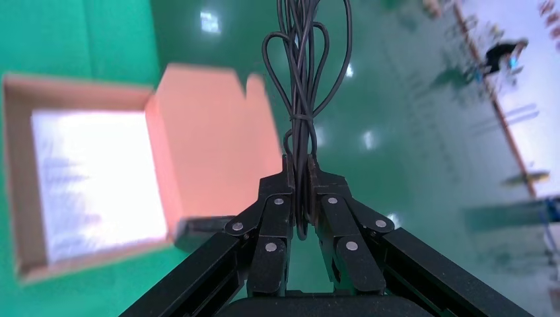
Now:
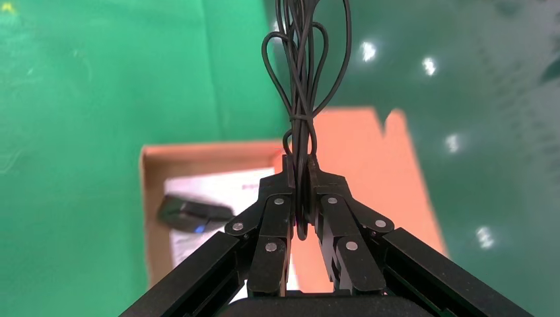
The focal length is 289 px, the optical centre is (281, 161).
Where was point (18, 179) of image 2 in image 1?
out of view
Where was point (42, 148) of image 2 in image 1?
out of view
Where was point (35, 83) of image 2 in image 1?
out of view
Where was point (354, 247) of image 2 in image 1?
on the gripper
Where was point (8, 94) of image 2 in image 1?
out of view
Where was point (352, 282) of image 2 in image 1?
on the gripper
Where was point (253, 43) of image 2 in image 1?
out of view
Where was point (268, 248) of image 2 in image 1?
on the gripper
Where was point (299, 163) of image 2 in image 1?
on the gripper
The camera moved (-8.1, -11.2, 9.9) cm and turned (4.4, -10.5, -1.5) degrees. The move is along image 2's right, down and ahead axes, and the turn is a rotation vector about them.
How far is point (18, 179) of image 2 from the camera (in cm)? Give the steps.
Match in image 1: out of view, so can't triangulate
Estimated depth ≈ 28.6 cm
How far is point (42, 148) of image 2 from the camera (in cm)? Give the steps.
Match in image 1: out of view, so can't triangulate
Estimated depth ≈ 30.4 cm
